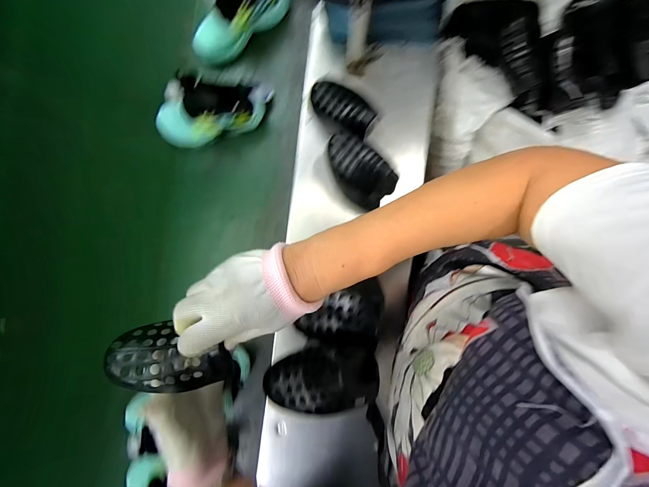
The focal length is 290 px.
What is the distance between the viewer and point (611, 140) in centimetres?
59.9

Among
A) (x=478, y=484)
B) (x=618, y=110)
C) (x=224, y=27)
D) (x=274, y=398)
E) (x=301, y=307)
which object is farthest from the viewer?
(x=618, y=110)

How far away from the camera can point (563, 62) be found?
1.844ft

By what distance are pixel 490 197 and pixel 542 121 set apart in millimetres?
576

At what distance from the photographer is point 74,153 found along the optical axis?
0.839 m

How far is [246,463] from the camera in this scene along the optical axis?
0.566 m

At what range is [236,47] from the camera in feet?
1.763

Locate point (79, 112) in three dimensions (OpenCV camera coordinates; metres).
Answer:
(-0.688, -0.368, 0.813)

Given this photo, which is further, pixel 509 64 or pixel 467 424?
pixel 509 64

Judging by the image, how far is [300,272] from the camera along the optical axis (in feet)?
0.792

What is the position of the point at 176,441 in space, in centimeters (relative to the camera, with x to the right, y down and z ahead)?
(-13.6, 18.2, 26.7)

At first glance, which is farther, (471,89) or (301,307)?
(471,89)

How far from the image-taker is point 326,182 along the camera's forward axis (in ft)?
1.847

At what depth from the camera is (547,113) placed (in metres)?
0.621

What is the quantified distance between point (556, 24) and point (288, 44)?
0.568m

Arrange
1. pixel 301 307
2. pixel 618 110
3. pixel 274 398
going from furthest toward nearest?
pixel 618 110, pixel 274 398, pixel 301 307

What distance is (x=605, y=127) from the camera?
1.987 feet

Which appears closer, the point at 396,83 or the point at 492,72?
the point at 396,83

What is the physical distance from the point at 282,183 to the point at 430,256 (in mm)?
352

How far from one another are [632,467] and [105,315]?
0.960 meters

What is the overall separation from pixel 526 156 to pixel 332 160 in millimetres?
289

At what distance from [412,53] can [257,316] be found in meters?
0.549

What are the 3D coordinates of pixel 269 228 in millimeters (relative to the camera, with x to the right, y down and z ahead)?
(-107, -29, 563)
